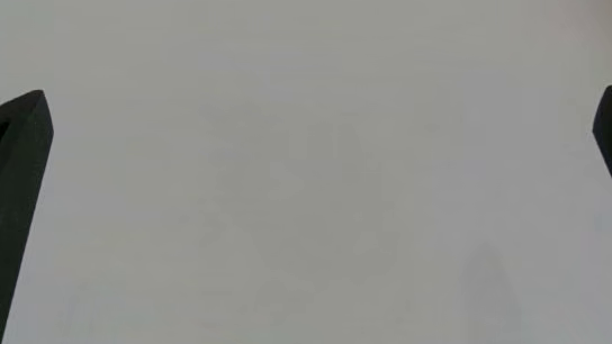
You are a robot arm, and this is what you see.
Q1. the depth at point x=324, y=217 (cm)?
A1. I'd say 34.9 centimetres.

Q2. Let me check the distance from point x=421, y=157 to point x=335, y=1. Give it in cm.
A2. It comes to 14.0 centimetres.

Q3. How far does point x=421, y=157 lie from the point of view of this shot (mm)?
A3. 380 millimetres, roughly.

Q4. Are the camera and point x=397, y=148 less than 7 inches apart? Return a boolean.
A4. False

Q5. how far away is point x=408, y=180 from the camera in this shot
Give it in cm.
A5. Depth: 36.8 centimetres.

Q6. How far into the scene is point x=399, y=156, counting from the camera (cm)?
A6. Depth: 37.9 centimetres.

